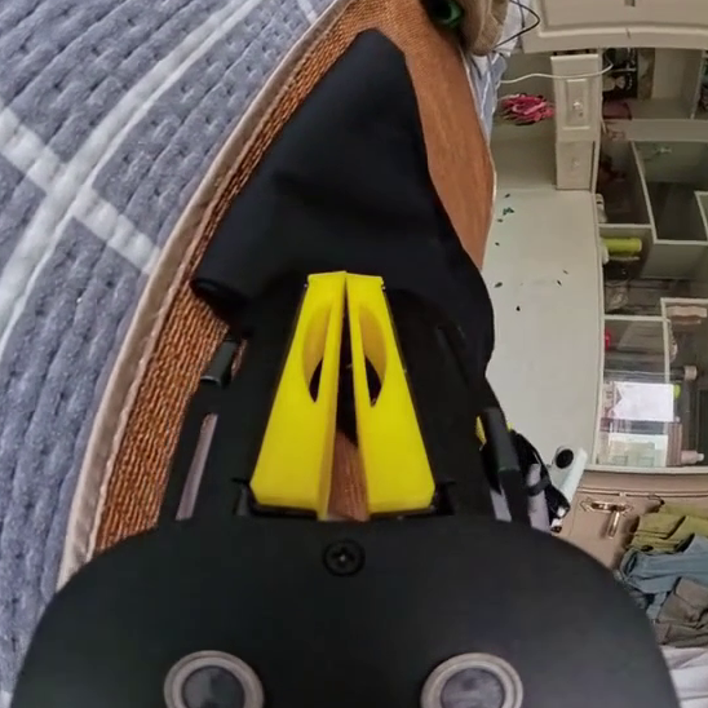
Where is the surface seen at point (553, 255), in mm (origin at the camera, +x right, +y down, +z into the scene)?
(1556, -708, 2511)

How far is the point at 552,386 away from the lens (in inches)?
89.87

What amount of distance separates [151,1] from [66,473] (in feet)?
0.91

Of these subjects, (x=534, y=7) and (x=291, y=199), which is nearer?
(x=291, y=199)

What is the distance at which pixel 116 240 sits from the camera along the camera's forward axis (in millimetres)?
166

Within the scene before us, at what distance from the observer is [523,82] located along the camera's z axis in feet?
5.59

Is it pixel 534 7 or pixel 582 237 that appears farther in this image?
pixel 582 237

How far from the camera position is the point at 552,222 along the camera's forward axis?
259.1 centimetres

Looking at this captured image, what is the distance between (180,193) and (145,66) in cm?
8.2

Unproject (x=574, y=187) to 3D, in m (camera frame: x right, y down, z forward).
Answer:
(1.901, -1.327, 2.549)

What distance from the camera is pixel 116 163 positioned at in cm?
15.3

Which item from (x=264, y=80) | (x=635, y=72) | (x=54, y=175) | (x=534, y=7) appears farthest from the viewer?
(x=635, y=72)

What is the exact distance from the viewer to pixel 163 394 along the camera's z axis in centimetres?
21.1

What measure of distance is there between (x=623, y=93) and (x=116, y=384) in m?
4.10

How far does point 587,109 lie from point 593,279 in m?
1.22

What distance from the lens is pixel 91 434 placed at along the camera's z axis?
0.17 m

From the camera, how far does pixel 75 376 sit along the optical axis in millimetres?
157

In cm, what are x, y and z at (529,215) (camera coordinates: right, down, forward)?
(148.3, -111.0, 269.8)

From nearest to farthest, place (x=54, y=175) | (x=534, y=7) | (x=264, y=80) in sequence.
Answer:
1. (x=54, y=175)
2. (x=264, y=80)
3. (x=534, y=7)

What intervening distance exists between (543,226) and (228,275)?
9.985 ft

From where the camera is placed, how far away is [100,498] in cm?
17.3

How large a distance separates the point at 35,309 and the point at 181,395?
0.352 feet

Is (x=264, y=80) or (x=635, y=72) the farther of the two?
(x=635, y=72)
